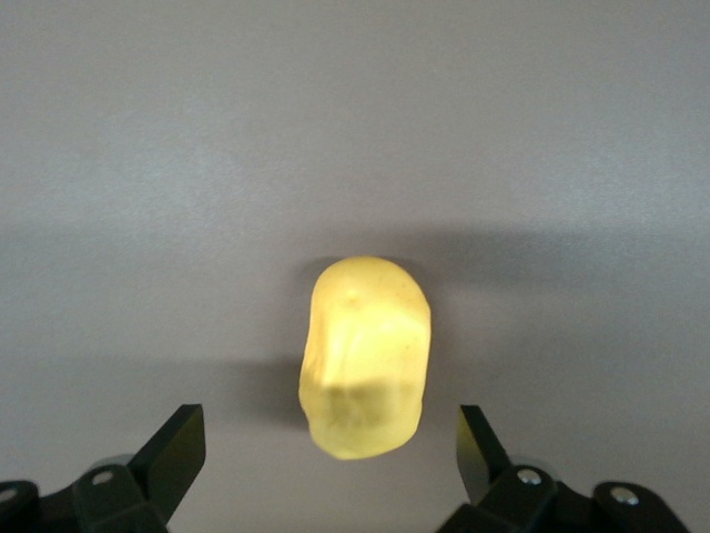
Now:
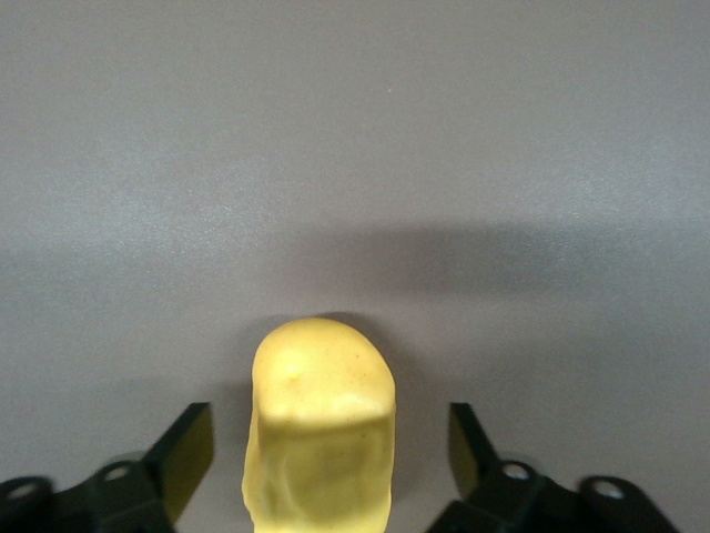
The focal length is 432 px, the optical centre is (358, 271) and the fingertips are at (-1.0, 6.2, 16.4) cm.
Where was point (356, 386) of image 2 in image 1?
[403, 307]
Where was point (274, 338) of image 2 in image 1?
[334, 269]
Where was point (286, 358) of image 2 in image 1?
[346, 283]
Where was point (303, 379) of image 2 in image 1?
[360, 300]
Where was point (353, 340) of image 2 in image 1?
[401, 273]
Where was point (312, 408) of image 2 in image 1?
[367, 322]
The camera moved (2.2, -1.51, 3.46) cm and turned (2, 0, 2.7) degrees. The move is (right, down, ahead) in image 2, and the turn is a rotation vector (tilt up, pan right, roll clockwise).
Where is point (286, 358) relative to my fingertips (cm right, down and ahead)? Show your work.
Same point in image 1: (346, 283)
Lens distortion: small
Without the rotation = (346, 283) rotated by (-2, 0, -2.7) degrees = (347, 299)
Parallax in x = 347 - 286 = 61 px
Pixels from centre = 347 - 358 = -11 px
Depth = (focal length * move right - pixels from centre * move ahead) / parallax = (432 * 2.2 - (-11) * 3.46) / 61 = (950.4 - (-38.06)) / 61 = 988.46 / 61 = 16.2 cm
Right of the camera = (x - centre x) * depth / focal length = (286 - 358) * 16.2 / 432 = -2.7 cm
Down from the camera = (y - centre y) * depth / focal length = (358 - 271) * 16.2 / 432 = 3.3 cm
From the fingertips = (right, down, depth) - fingertips = (-2.7, 3.3, 16.2) - (-1.0, 6.2, 16.4) = (-1.7, -2.9, -0.2) cm
Is that point where the fingertips would close? no
